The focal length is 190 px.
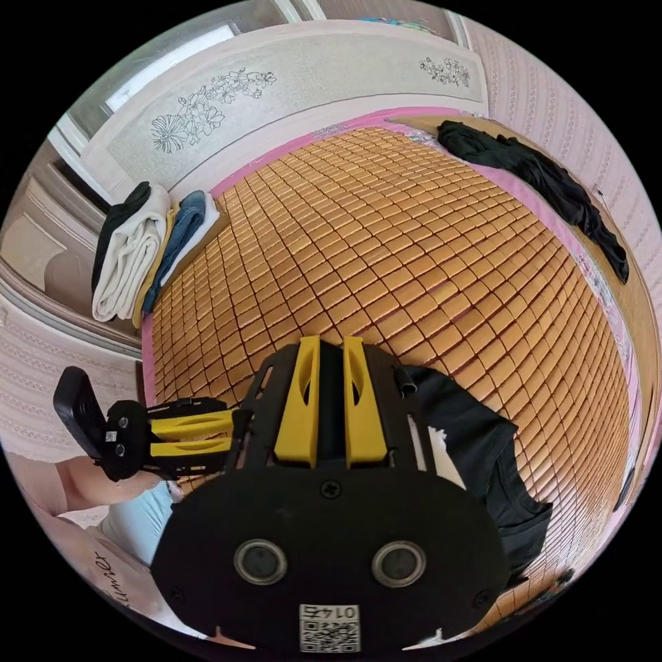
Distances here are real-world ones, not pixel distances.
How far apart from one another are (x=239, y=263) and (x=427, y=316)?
0.28 meters

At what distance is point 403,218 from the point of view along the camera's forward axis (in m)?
0.23

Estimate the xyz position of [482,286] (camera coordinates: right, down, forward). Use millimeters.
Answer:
(175, -59, 180)

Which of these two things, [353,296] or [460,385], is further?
[353,296]

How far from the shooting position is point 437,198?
0.23m

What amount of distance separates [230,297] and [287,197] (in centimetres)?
22.3

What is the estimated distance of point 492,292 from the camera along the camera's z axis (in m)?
0.17

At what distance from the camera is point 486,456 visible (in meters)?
0.13

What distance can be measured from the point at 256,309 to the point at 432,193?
330mm

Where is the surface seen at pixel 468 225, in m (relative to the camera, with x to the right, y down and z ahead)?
(0.194, -0.159, 0.205)

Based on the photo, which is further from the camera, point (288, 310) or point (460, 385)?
point (288, 310)

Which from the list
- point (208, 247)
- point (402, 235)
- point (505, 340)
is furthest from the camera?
point (208, 247)

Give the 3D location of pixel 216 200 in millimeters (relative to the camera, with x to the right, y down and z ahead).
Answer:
(-313, -370, 387)

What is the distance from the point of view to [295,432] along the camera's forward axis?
0.209ft

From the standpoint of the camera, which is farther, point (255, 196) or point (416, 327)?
point (255, 196)

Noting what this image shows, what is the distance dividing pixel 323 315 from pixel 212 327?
0.553 feet

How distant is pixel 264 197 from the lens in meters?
0.33

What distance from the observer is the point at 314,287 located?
0.23 m

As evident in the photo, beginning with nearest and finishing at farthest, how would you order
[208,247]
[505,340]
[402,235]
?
[505,340], [402,235], [208,247]

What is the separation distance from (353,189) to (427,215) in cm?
13.7

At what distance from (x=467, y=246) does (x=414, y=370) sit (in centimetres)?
18.2

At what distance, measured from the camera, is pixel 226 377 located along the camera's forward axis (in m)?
0.22

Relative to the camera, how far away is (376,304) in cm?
20.3
